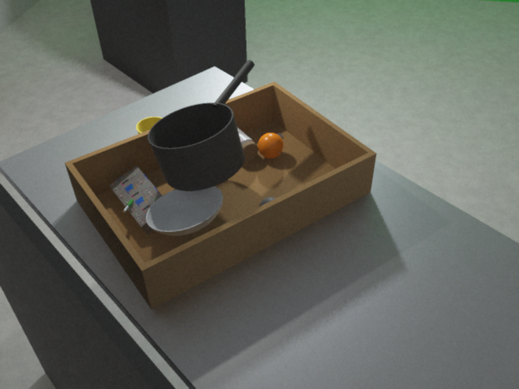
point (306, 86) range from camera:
11.5 ft
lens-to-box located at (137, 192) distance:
4.3 ft
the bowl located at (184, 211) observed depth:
4.1 ft
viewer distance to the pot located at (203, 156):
3.9 ft
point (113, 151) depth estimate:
4.4 ft
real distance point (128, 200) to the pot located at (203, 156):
0.8 ft
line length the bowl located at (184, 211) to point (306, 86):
7.9 ft
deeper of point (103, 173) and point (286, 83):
Point (286, 83)
